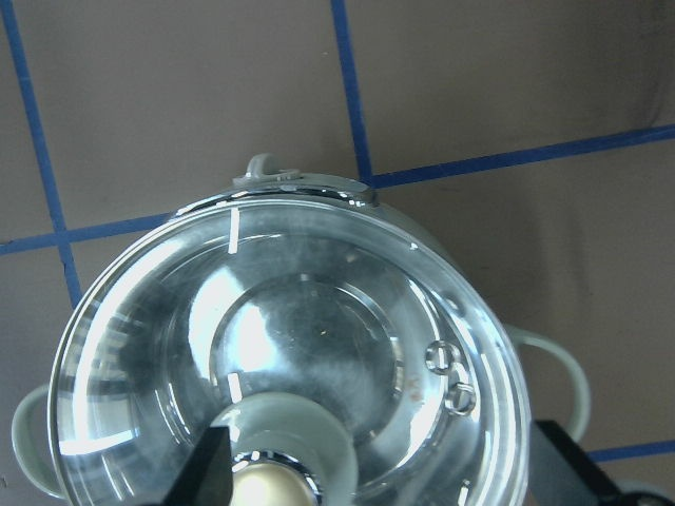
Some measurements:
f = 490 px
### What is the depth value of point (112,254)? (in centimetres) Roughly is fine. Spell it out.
Thirty-eight centimetres.

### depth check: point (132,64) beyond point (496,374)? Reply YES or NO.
YES.

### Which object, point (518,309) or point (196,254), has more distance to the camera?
Point (518,309).

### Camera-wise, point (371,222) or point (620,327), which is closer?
Point (371,222).

